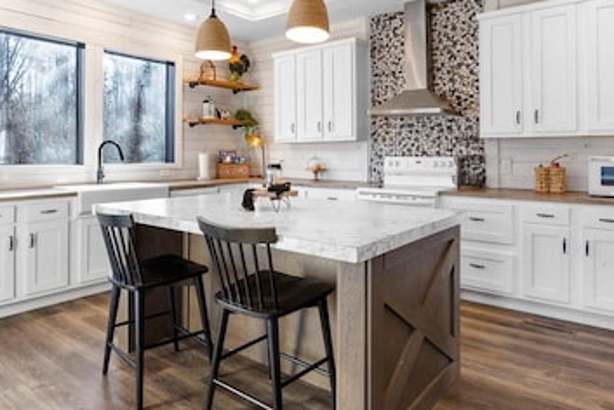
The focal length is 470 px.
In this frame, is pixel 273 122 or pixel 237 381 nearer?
pixel 237 381

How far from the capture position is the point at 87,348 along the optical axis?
3096 mm

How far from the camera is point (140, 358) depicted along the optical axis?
232 cm

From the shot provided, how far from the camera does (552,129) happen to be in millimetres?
3819

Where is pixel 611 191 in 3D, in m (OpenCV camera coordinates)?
(2.23, -0.11, 3.50)

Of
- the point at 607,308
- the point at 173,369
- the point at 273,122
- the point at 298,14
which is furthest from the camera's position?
the point at 273,122

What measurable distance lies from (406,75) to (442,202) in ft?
4.74

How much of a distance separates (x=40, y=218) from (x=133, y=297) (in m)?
1.59

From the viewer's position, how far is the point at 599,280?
3.40 meters

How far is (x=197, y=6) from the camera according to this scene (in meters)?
4.59

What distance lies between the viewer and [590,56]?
356 centimetres

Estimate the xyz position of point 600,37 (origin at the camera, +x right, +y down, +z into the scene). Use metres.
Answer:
(2.23, -1.29, 3.50)

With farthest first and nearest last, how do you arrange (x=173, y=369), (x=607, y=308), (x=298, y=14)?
1. (x=607, y=308)
2. (x=173, y=369)
3. (x=298, y=14)

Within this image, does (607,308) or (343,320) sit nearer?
(343,320)

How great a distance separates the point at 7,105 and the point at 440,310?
396 cm

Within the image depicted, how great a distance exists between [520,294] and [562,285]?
31 centimetres

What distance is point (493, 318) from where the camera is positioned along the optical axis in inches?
144

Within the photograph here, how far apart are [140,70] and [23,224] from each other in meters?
2.24

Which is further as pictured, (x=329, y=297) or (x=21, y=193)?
(x=21, y=193)

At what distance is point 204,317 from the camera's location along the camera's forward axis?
273 cm

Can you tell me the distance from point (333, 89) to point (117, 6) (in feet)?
7.92

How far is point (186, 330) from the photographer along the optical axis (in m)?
2.98

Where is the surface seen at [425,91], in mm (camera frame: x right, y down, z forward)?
(1138, -1118, 4465)
